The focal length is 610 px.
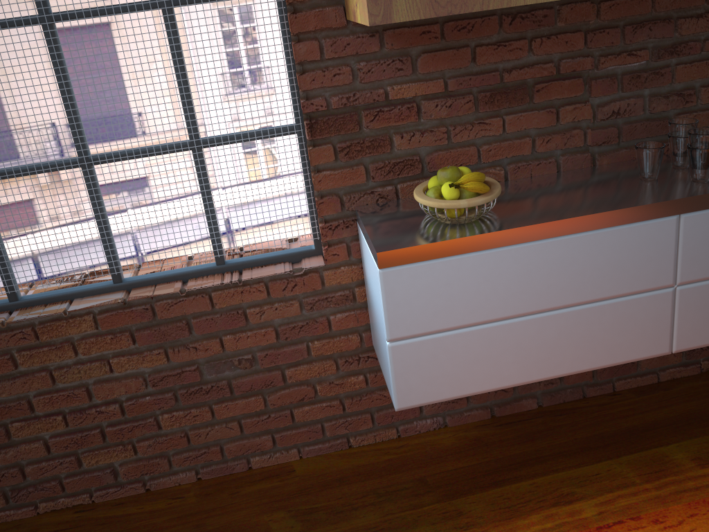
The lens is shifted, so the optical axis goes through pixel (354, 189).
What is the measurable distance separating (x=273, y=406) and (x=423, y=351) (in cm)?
64

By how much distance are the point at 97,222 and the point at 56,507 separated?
0.98 meters

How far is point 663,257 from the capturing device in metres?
1.63

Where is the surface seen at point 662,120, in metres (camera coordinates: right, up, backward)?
(0.96, 0.21, -1.89)

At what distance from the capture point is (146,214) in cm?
529

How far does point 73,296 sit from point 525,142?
1445mm

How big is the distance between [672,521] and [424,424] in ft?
2.53

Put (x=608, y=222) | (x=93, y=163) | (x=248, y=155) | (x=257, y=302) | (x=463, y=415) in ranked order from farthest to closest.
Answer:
1. (x=248, y=155)
2. (x=463, y=415)
3. (x=257, y=302)
4. (x=93, y=163)
5. (x=608, y=222)

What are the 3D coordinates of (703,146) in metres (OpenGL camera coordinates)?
(0.92, 0.11, -1.61)

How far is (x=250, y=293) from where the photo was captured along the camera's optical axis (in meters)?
1.84

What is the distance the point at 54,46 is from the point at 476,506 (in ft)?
5.79

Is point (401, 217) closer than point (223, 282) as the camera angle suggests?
Yes

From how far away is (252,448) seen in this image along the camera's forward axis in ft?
6.62

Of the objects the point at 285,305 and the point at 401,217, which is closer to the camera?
the point at 401,217

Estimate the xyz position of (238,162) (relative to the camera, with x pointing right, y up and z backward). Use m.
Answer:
(-1.03, 0.24, -5.43)

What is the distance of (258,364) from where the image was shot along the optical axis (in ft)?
6.36

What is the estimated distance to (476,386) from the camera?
5.46 ft

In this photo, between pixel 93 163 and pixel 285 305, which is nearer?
pixel 93 163

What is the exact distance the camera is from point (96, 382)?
187 centimetres

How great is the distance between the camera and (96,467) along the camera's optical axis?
196 centimetres

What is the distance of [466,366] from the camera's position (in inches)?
64.5

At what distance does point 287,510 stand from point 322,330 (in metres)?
0.55

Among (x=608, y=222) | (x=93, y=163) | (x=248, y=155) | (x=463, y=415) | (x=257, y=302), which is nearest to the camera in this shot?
(x=608, y=222)
